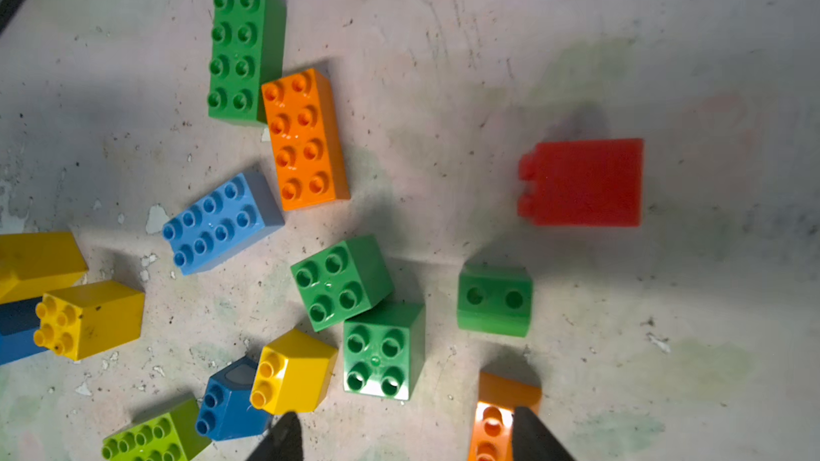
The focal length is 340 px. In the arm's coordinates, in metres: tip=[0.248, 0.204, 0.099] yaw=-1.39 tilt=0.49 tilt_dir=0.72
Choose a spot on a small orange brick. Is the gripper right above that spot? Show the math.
Small orange brick: pixel (490, 435)
Spot straight below the gripper: (445, 323)
Gap right in the picture ≈ 0.024 m
Gap up in the picture ≈ -0.036 m
Picture right, in the arm's axes = (cos(yaw), sin(yaw)) = (cos(-1.39), sin(-1.39)) = (0.180, -0.984)
Picture up, in the arm's axes = (-sin(yaw), cos(yaw)) = (0.984, 0.180)
Move = gap right × picture right + gap up × picture up = 0.024 × (0.180, -0.984) + (-0.036) × (0.984, 0.180) = (-0.031, -0.030) m
New position = tip + move = (0.248, 0.204) + (-0.031, -0.030) = (0.217, 0.174) m
Distance to move = √((-0.031)² + (-0.030)²) = 0.043 m
Lined up (within 0.02 m)? 0.043 ≥ 0.02, so no
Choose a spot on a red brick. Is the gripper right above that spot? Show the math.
Red brick: pixel (581, 183)
Spot straight below the gripper: (445, 323)
Gap right in the picture ≈ 0.058 m
Gap up in the picture ≈ 0.067 m
Picture right, in the arm's axes = (cos(yaw), sin(yaw)) = (cos(-1.39), sin(-1.39)) = (0.180, -0.984)
Picture up, in the arm's axes = (-sin(yaw), cos(yaw)) = (0.984, 0.180)
Move = gap right × picture right + gap up × picture up = 0.058 × (0.180, -0.984) + 0.067 × (0.984, 0.180) = (0.076, -0.045) m
New position = tip + move = (0.248, 0.204) + (0.076, -0.045) = (0.324, 0.159) m
Distance to move = √(0.076² + (-0.045)²) = 0.088 m
Lined up (within 0.02 m)? 0.088 ≥ 0.02, so no
